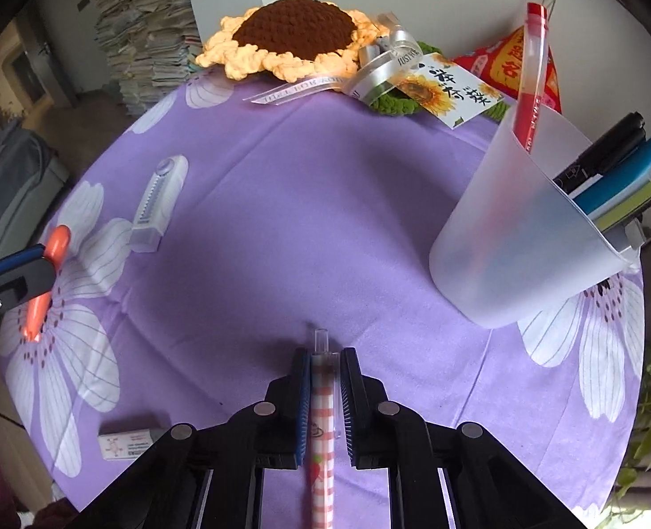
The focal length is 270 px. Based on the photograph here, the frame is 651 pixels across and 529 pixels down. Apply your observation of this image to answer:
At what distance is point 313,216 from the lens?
159mm

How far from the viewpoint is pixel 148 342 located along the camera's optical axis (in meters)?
0.126

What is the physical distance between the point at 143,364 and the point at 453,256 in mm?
171

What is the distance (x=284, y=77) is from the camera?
0.181m

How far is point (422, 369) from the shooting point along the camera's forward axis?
122 mm

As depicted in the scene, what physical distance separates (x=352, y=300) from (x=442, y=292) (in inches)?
1.92

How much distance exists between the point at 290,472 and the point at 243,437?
62 millimetres

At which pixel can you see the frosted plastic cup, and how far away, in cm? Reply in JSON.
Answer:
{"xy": [527, 231], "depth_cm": 7.0}

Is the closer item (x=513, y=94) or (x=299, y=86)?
(x=299, y=86)

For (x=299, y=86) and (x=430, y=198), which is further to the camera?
(x=299, y=86)

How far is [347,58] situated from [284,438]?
28.3 cm

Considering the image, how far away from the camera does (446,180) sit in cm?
17.4

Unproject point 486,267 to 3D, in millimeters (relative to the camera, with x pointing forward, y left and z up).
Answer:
(97, -65, 0)

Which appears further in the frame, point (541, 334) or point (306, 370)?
point (541, 334)

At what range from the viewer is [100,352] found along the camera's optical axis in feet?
0.399

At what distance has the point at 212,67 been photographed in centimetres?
26.7

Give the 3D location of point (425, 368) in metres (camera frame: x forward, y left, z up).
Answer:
(0.122, -0.049, -0.051)

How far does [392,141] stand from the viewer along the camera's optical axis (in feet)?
0.622

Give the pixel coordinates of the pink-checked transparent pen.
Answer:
(323, 448)
